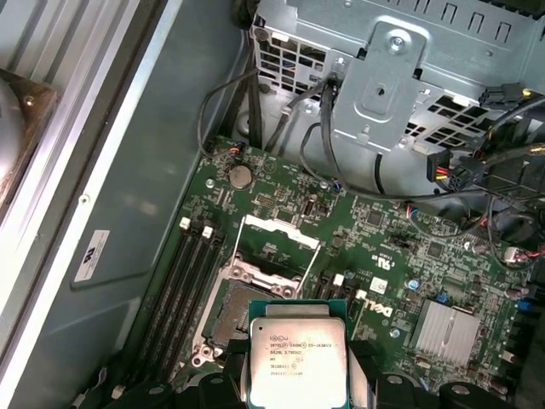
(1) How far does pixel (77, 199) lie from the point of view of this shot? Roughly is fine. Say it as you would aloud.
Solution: One hundred forty-nine millimetres.
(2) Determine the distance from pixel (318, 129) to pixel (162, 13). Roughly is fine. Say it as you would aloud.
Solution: One hundred eighty-eight millimetres.
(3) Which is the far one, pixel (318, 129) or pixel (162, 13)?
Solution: Pixel (318, 129).
